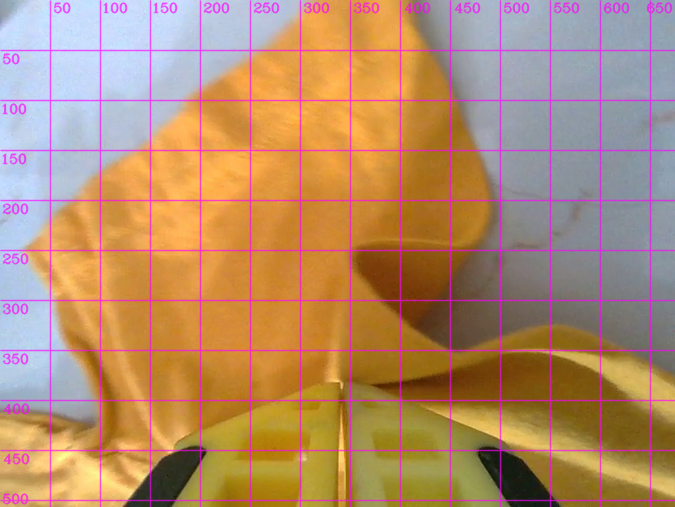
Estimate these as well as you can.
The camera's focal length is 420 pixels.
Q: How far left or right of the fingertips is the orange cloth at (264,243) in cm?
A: 2.1 cm left
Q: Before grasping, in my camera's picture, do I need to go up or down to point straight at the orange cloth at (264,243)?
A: up
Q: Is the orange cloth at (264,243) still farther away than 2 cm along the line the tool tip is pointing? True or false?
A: true
